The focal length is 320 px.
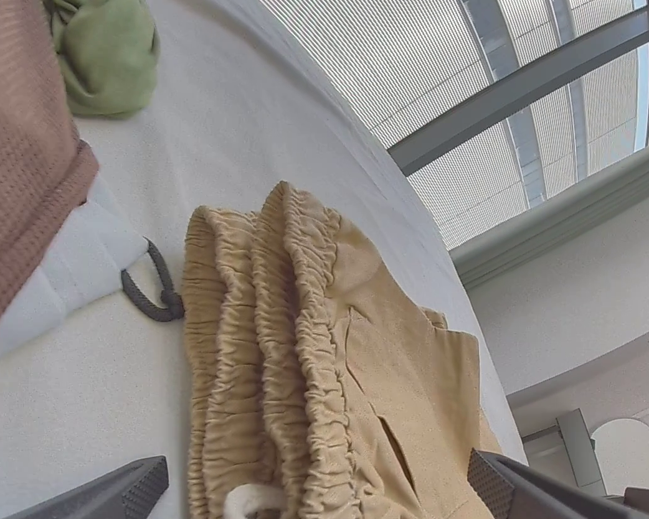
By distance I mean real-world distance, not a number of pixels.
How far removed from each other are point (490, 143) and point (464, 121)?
0.808 feet

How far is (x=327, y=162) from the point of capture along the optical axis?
384 millimetres

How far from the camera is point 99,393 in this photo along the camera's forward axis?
0.250ft

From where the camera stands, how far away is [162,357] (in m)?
0.101

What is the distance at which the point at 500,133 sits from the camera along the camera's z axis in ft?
4.796

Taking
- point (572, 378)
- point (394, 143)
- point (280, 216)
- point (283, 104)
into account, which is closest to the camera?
point (280, 216)

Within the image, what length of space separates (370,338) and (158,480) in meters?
0.148

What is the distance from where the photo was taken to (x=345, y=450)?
0.286ft

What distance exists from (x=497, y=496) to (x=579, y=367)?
86.66 inches

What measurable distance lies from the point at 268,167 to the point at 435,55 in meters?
1.273

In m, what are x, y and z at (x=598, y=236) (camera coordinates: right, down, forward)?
(1.820, -0.204, 1.786)

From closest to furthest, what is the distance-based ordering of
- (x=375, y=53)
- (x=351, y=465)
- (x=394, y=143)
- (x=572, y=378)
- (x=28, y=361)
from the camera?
(x=28, y=361), (x=351, y=465), (x=375, y=53), (x=394, y=143), (x=572, y=378)

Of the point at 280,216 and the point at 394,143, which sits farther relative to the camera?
the point at 394,143

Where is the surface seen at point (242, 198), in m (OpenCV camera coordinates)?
(-0.049, -0.038, 0.192)

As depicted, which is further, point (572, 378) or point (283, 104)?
point (572, 378)

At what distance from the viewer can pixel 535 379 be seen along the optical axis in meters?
1.677

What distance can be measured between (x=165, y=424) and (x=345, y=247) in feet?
0.345

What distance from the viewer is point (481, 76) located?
4.163 ft

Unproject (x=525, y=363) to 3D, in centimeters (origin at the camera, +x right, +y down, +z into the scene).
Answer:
(125.7, 61.3, 174.6)

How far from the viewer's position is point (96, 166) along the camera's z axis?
0.335 ft

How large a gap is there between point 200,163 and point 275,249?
0.094 m

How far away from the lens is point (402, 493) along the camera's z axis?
0.105m

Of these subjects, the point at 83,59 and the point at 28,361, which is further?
the point at 83,59
